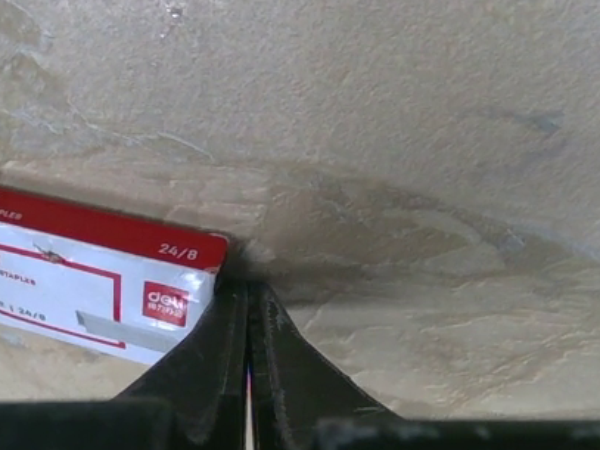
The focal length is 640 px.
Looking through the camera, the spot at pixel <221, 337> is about 10.5cm away.
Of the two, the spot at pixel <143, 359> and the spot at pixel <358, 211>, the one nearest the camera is the spot at pixel <358, 211>.
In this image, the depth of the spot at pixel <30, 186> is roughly 14.0cm.
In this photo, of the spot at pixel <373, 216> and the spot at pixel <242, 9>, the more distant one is the spot at pixel <373, 216>.
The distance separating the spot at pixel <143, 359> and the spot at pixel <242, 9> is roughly 8.9cm.
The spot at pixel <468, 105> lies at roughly 10.9cm from the camera.
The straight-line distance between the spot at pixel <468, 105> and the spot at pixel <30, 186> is 9.4cm.
